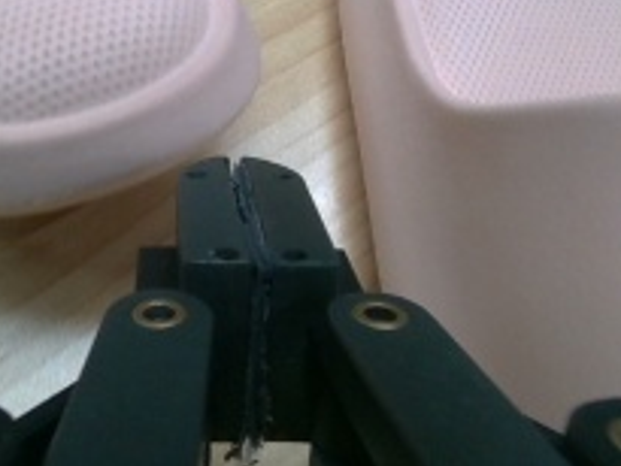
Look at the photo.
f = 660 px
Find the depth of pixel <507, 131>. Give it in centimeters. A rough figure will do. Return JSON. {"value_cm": 12}
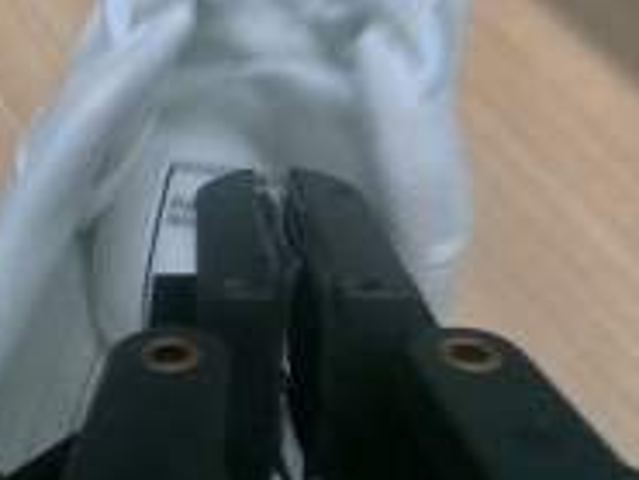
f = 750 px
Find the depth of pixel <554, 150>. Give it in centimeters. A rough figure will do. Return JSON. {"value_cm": 24}
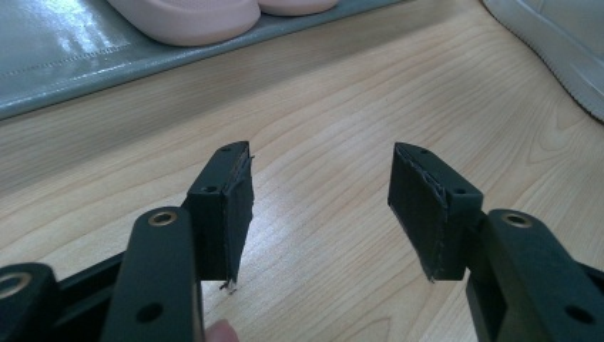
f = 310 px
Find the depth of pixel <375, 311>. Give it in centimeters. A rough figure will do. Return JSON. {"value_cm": 15}
